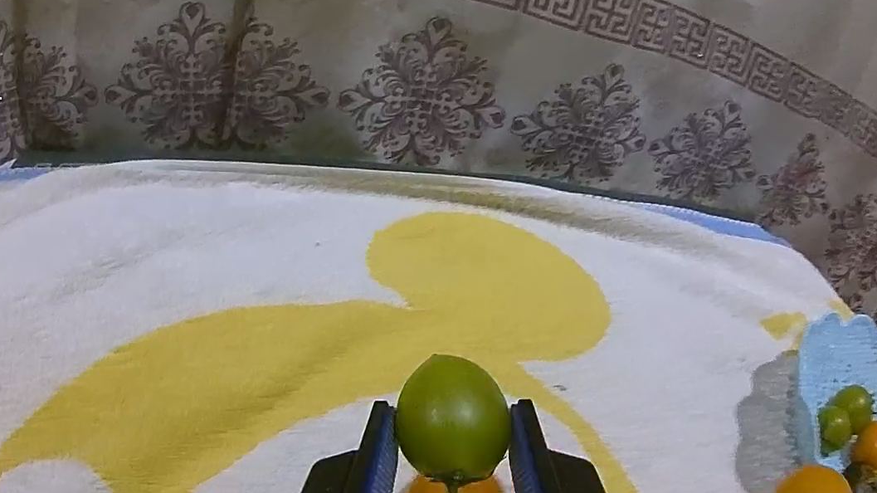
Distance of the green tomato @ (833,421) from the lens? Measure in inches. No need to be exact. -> Maybe 10 in.
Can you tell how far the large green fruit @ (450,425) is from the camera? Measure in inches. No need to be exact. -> The large green fruit @ (450,425) sits about 4 in away.
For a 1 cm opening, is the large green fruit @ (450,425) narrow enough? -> No
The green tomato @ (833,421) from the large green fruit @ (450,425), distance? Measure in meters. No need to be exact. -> 0.28 m
